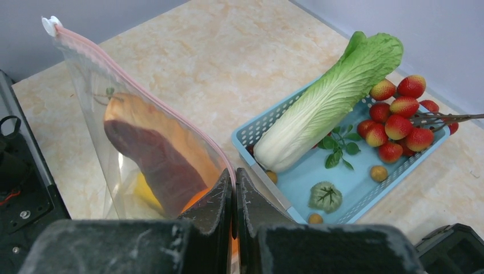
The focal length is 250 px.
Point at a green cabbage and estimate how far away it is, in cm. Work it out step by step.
Location: (370, 58)
Opposite edges: (311, 84), (344, 116)
Span in the image = √((344 - 311)² + (116 - 84)²) = 46 px
True span ≈ 7.5 cm
Depth = focal length · true span / span in the image = 250 · 7.5 / 46 = 40.8 cm
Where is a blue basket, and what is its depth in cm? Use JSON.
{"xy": [363, 191], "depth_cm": 42.4}
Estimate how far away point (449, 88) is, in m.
0.521
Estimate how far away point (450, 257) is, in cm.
33.7
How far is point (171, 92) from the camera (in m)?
0.540
